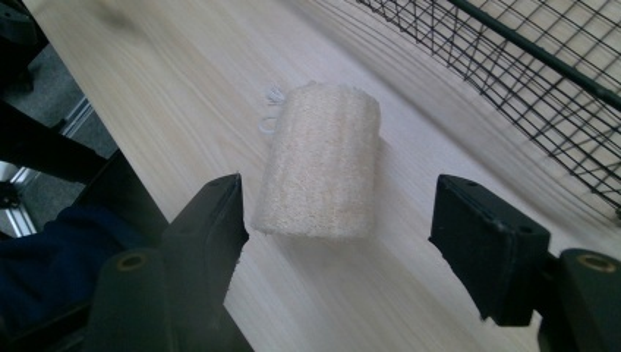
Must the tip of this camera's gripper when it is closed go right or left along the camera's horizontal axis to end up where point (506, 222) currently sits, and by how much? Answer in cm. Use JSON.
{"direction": "right", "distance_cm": 3.4}

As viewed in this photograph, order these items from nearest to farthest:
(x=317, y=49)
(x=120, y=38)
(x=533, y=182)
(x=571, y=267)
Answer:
(x=571, y=267) → (x=533, y=182) → (x=317, y=49) → (x=120, y=38)

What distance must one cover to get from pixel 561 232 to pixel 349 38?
17.7 centimetres

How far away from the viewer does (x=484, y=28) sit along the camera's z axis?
0.655 ft

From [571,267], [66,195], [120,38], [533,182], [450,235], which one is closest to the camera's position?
[571,267]

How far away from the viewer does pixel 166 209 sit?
0.808 feet

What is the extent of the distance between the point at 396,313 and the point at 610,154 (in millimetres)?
144

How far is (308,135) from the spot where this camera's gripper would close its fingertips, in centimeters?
5.3

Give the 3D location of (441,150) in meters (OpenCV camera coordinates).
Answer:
(0.081, -0.015, 0.195)

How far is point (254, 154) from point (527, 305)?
191 millimetres

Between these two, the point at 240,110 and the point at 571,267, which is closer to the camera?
the point at 571,267

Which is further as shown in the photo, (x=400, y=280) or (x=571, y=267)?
(x=400, y=280)

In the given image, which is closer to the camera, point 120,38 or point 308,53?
point 308,53

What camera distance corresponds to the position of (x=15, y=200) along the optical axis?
116.5cm

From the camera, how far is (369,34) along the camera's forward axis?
0.732 feet

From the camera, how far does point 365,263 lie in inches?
7.71

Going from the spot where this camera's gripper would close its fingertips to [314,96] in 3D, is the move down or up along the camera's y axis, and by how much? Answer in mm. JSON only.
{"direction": "up", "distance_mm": 48}

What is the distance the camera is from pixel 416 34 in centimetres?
21.3

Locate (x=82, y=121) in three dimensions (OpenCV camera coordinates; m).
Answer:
(-0.791, -0.190, 1.100)

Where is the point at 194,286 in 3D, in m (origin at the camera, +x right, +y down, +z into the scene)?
(-0.025, 0.024, 0.068)

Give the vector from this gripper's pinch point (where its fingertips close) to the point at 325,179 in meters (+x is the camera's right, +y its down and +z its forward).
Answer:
(-0.001, -0.005, 0.039)

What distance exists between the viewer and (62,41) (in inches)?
12.78

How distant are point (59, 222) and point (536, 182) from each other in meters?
0.45

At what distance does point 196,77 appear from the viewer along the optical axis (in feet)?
0.86

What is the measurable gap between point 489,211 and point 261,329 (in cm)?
17.7

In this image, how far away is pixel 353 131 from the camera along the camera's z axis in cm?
16.1

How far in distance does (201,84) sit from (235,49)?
0.130ft
